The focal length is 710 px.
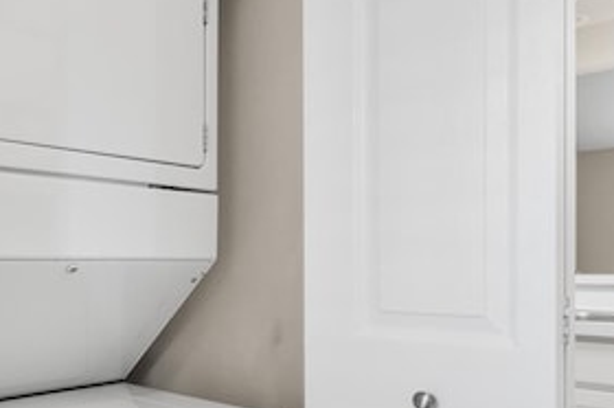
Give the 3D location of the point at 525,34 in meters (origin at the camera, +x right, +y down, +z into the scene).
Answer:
(0.35, -0.28, 1.32)

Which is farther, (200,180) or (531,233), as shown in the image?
(200,180)

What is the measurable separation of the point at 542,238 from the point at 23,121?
3.02 ft

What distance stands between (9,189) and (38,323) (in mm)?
363

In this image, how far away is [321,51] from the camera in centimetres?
156

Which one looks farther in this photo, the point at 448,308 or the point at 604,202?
the point at 604,202

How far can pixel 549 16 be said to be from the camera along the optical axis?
4.28 feet

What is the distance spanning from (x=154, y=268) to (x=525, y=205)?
753 millimetres

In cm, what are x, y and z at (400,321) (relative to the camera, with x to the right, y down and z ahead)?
(17, 23, 143)

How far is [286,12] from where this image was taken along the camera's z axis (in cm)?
166

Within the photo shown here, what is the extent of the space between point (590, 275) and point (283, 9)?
250 centimetres

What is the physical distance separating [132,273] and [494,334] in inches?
28.9

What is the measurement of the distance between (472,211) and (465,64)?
0.26 meters

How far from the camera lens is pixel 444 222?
1391 mm

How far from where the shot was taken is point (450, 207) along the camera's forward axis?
4.55ft

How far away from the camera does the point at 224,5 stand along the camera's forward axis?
5.87ft

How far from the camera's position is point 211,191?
1652 millimetres

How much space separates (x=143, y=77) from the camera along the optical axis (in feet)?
4.86

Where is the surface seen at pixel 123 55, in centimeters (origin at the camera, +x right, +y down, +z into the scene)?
(-38, -30, 144)

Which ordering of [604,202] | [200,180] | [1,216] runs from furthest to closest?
[604,202] > [200,180] > [1,216]

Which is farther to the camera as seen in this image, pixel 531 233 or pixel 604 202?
pixel 604 202

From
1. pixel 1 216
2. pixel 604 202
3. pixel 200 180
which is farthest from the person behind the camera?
pixel 604 202

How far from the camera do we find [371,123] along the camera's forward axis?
149cm
